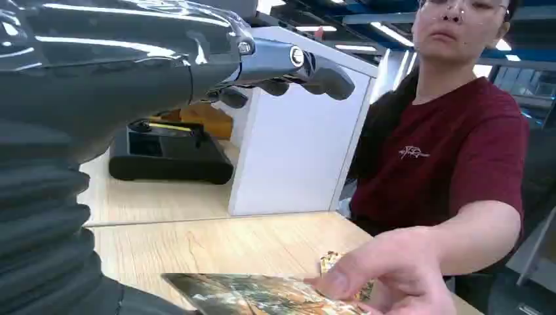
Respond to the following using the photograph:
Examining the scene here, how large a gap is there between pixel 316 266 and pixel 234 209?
132 millimetres

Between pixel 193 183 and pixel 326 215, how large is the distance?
0.734 feet

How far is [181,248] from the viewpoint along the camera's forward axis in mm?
299

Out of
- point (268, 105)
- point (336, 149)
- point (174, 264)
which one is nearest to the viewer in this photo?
point (174, 264)

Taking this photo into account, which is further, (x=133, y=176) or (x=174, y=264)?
(x=133, y=176)

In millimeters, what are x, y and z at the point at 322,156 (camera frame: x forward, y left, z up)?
(444, -71, 4)

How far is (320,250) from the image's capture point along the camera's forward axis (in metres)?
0.361

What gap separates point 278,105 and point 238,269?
20.2 centimetres

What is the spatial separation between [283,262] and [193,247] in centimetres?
10.0

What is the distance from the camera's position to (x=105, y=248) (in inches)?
10.65

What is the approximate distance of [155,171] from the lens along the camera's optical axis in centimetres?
43.0

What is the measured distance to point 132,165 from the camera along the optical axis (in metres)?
0.408

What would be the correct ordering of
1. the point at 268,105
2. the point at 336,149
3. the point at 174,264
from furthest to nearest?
the point at 336,149 → the point at 268,105 → the point at 174,264

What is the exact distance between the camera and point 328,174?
1.525ft

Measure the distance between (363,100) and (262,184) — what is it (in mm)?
209

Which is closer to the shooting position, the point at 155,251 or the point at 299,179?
the point at 155,251

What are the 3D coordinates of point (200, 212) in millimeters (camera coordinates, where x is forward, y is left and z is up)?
(379, 103, -72)

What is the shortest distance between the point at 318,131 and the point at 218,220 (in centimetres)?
19.0

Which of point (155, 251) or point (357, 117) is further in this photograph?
point (357, 117)

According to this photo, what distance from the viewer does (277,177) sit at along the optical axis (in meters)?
0.408

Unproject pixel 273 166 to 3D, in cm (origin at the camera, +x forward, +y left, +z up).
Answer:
(39.7, 0.6, -1.0)

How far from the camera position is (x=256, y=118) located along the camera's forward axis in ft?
1.169

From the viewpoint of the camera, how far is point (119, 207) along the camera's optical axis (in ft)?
1.125
